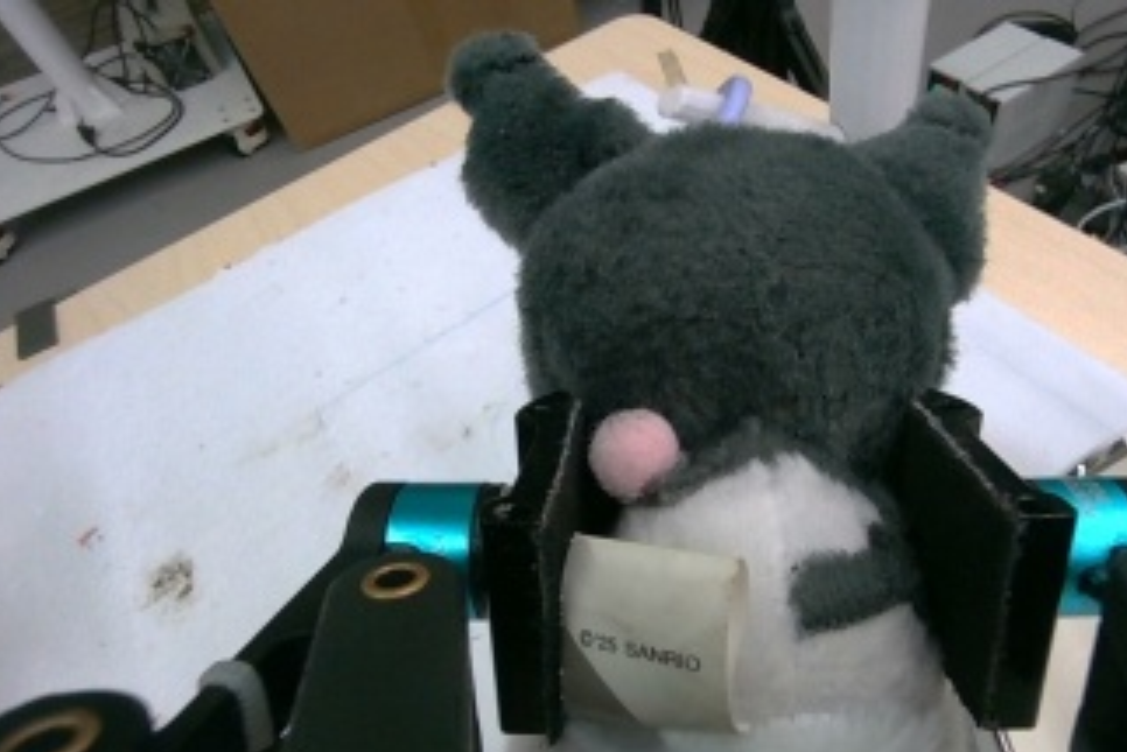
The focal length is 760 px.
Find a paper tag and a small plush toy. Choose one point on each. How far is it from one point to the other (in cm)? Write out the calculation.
Paper tag: pixel (652, 599), depth ≈ 7.3 cm
Small plush toy: pixel (771, 393), depth ≈ 8.1 cm
Difference in the image plane ≈ 2.4 cm
Depth difference = 8.1 - 7.3 = 0.8 cm
Distance = √(difference in the image plane² + depth difference²) = √(2.4² + 0.8²) = 2.5 cm
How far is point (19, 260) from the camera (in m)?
1.557
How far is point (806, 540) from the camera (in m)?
0.078
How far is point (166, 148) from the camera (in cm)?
159.1
